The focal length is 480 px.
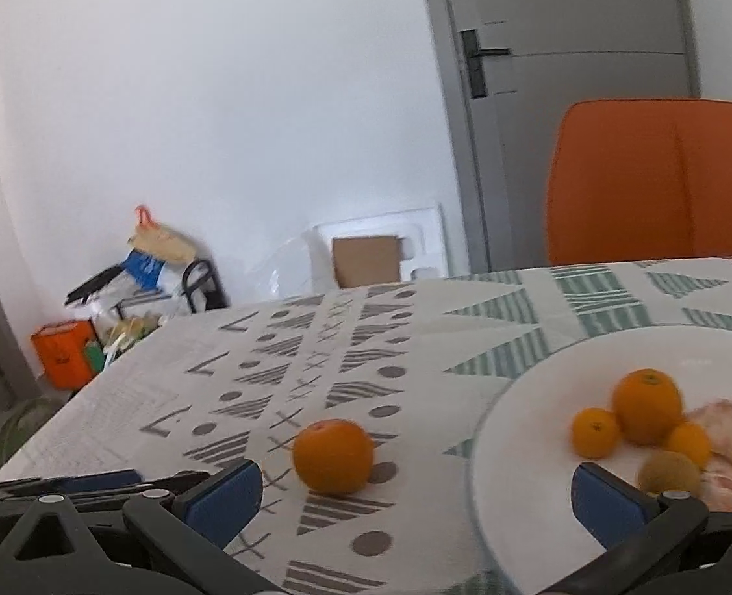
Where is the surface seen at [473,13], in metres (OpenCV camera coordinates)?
(0.320, -0.929, 1.351)

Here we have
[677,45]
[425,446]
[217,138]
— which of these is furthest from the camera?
[217,138]

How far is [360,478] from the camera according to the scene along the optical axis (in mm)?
227

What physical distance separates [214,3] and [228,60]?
24.4 cm

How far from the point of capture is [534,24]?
4.325 ft

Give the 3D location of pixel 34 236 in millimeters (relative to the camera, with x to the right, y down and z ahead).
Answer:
(-1723, -359, 2071)

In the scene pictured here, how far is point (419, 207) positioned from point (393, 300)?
125.5 cm

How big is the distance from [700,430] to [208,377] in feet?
1.167

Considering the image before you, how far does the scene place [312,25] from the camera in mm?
1474

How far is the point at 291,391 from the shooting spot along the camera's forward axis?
1.096 ft

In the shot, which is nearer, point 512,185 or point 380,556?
point 380,556

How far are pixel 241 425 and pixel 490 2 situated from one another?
1.530 metres

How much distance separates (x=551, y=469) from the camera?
19.6 centimetres

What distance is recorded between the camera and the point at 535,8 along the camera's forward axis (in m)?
1.297

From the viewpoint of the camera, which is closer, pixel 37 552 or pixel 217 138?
pixel 37 552

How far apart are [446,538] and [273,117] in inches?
65.62

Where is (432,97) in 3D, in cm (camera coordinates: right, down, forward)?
(20.4, -66.3, 149.7)

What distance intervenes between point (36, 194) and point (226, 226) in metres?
1.141

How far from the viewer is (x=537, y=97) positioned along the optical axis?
1414mm

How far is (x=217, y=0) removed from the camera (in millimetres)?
1486

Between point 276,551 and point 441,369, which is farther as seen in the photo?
point 441,369

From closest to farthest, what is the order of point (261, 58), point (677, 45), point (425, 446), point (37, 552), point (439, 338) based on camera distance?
1. point (37, 552)
2. point (425, 446)
3. point (439, 338)
4. point (677, 45)
5. point (261, 58)

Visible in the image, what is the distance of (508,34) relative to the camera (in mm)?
1354
